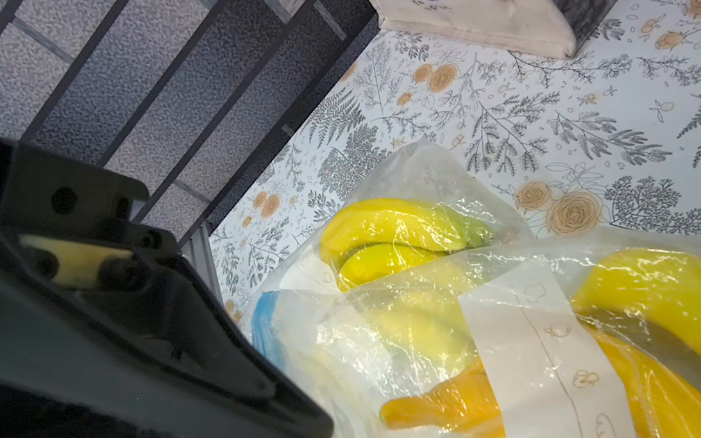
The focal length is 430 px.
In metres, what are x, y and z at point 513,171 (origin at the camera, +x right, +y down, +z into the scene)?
(0.154, -0.040, 0.406)

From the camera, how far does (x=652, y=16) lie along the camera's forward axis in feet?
1.276

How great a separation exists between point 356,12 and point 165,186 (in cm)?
42.1

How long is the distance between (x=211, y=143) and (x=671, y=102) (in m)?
0.637

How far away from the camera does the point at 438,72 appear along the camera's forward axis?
55.0 cm

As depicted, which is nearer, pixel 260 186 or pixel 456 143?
pixel 456 143

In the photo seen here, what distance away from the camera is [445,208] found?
13.36 inches

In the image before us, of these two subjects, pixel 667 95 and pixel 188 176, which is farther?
pixel 188 176

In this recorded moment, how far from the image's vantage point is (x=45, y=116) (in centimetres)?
64.0

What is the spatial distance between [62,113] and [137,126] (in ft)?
0.319

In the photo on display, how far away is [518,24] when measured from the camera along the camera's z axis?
45.3 centimetres

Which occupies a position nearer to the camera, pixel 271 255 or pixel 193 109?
pixel 271 255

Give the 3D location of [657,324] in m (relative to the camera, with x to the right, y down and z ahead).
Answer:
(0.155, 0.050, 0.211)

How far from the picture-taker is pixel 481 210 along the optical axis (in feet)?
1.181

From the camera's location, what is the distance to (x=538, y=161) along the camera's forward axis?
0.393 meters

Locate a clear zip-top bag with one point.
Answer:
(564, 409)

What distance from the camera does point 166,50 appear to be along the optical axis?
2.163 feet

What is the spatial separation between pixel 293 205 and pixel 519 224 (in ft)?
1.123
